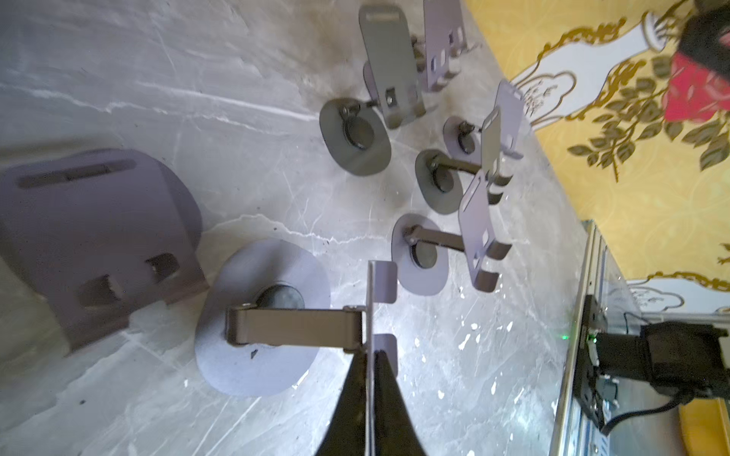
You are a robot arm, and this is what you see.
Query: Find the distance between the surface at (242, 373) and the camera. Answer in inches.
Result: About 6.5 in.
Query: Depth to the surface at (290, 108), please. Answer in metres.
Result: The depth is 0.230 m.
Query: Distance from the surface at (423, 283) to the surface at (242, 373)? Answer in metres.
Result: Roughly 0.177 m in a straight line.
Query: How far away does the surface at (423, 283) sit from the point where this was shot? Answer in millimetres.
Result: The surface at (423, 283) sits about 269 mm away.
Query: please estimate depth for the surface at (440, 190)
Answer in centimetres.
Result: Looks like 31.9 cm.
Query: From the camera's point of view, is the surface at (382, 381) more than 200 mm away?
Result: No
